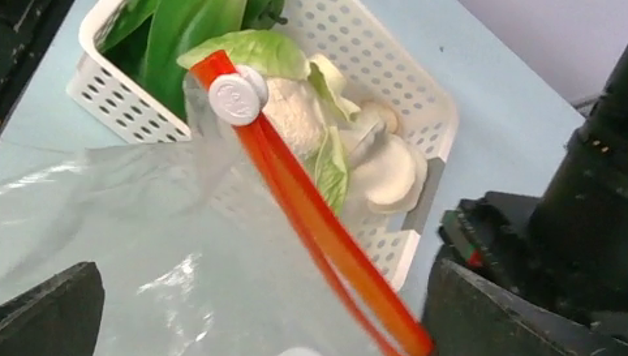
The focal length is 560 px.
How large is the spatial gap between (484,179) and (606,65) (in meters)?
0.31

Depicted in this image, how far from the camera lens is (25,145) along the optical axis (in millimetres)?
368

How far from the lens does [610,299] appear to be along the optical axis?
19.7cm

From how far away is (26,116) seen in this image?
1.226ft

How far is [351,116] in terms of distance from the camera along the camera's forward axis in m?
0.41

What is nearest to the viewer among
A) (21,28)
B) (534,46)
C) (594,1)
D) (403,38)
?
(21,28)

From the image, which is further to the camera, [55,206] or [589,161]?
[55,206]

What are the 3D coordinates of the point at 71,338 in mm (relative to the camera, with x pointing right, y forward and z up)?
(-55, 119, -36)

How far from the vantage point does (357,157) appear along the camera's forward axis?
43.2 cm

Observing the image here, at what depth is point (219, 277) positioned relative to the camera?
0.42 metres

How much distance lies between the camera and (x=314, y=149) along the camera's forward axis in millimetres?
375

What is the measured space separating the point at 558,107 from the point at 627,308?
690 millimetres

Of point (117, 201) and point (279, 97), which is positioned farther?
point (117, 201)

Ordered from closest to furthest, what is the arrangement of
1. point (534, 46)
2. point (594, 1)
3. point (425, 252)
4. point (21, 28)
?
point (21, 28)
point (425, 252)
point (594, 1)
point (534, 46)

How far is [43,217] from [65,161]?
43 mm

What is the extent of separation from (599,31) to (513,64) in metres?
0.12

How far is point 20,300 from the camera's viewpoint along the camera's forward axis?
4.17 inches

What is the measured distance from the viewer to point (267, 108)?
35.7 centimetres

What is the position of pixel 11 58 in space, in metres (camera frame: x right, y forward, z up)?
(-0.211, 0.376, 0.084)

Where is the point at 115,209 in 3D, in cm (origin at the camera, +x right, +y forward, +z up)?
(-14.4, 39.4, -2.3)

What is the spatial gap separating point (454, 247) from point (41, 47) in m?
0.33

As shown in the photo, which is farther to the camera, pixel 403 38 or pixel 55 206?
pixel 403 38

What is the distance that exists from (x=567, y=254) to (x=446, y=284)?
91 millimetres
